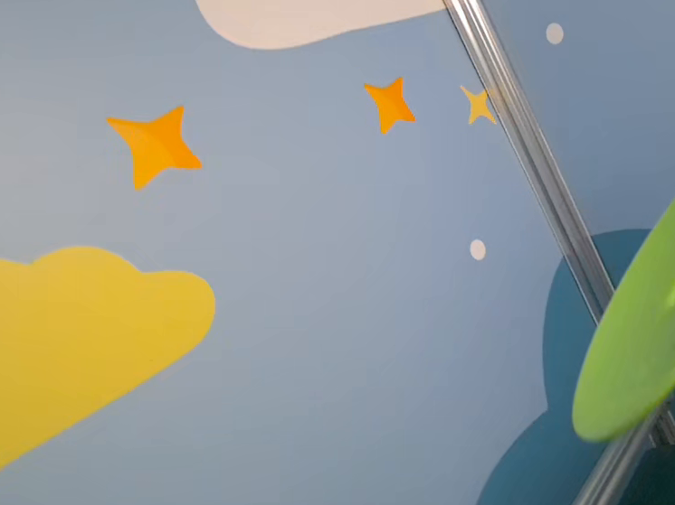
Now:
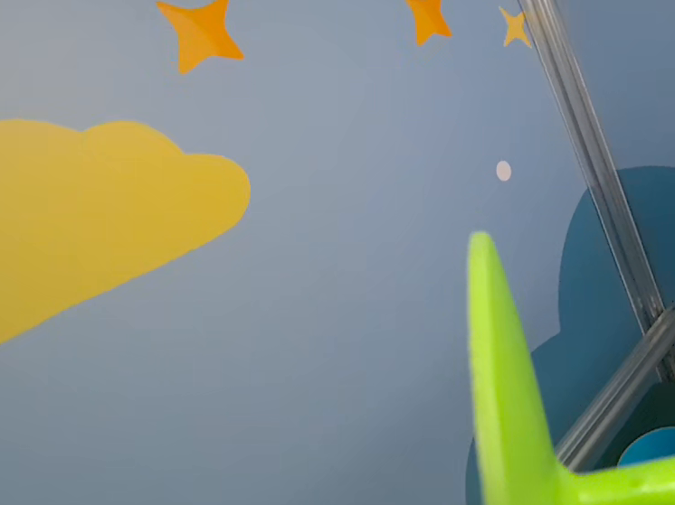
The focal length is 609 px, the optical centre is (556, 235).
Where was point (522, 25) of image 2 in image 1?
[485, 102]
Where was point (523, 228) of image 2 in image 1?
[500, 306]
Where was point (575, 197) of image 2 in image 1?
[552, 268]
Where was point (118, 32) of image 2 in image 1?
[64, 155]
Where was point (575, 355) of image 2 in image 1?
[564, 432]
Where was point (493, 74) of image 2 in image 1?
[460, 154]
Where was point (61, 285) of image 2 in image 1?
[7, 435]
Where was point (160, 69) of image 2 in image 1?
[111, 187]
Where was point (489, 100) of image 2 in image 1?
[457, 181]
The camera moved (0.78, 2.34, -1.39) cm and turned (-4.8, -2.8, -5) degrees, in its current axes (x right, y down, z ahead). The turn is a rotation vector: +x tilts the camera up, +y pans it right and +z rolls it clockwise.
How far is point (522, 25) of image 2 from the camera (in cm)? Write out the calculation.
In image 1: (485, 102)
Lens distortion: small, but non-square pixels can throw off triangulation
Depth ≈ 82.9 cm
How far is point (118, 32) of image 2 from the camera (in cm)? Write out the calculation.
In image 1: (64, 155)
Lens distortion: small, but non-square pixels can throw off triangulation
Depth ≈ 48.1 cm
